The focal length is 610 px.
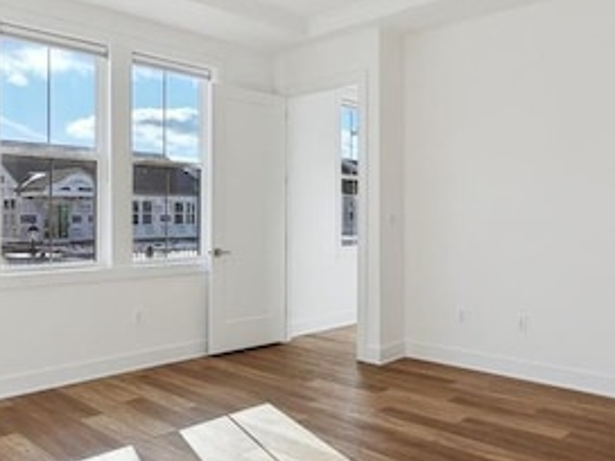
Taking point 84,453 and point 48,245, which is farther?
point 48,245

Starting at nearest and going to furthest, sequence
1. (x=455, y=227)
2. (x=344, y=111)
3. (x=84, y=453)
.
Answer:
(x=84, y=453) < (x=455, y=227) < (x=344, y=111)

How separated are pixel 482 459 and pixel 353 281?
4125mm

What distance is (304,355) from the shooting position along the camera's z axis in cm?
540

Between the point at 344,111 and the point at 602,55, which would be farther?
the point at 344,111

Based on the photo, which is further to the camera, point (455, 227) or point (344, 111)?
point (344, 111)

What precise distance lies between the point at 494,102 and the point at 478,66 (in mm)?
325

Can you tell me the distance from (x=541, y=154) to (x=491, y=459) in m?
2.38

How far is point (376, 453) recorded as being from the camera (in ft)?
10.6

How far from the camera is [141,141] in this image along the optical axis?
4.90 meters

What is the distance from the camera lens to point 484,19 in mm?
4889

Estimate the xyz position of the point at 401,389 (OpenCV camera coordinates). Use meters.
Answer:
(0.64, 1.12, 4.40)

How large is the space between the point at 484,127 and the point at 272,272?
7.52 ft

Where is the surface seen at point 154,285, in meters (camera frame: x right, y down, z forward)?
(-1.27, 0.45, 4.95)

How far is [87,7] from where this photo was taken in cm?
437

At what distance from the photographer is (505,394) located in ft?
14.2

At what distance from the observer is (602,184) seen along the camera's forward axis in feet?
14.3

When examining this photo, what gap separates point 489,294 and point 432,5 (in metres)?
2.24

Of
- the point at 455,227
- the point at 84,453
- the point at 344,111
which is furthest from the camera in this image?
the point at 344,111

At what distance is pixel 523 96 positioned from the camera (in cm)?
472

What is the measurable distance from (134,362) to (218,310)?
35.3 inches

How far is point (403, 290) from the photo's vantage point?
17.7 ft

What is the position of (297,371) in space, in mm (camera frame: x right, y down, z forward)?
(-99, 1113, 4855)
